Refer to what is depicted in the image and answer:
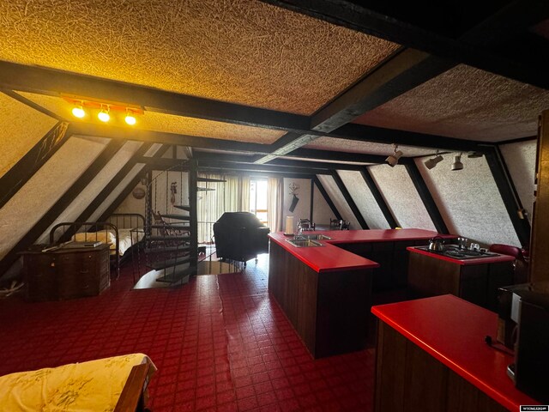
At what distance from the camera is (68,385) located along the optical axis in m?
1.10

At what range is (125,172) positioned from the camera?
409cm

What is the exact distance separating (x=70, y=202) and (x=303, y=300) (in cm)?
342

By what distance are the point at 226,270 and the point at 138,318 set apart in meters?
1.89

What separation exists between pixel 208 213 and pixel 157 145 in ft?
8.42

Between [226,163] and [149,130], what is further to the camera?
[226,163]

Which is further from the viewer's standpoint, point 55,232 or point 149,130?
point 55,232

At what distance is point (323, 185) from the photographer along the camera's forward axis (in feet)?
23.6

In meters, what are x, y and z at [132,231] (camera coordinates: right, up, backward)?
(-2.99, -0.53, -4.50)

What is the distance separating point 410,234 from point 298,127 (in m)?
3.23

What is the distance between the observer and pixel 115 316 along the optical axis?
2559 millimetres

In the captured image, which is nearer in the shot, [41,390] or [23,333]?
[41,390]

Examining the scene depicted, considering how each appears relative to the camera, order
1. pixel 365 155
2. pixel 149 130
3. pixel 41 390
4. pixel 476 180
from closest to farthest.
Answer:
pixel 41 390
pixel 149 130
pixel 476 180
pixel 365 155

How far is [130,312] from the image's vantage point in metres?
2.67

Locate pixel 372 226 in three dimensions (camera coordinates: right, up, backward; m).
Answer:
(2.86, -0.59, -6.22)

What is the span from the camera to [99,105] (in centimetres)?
161

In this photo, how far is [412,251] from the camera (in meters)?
3.13

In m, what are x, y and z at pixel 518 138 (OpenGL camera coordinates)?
(2.82, 0.78, -2.47)

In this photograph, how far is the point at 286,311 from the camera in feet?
8.77

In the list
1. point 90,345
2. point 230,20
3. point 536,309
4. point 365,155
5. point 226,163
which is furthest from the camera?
point 226,163

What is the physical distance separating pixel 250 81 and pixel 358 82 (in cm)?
68

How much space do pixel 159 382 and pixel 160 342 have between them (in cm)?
52

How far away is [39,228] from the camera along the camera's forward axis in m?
2.97
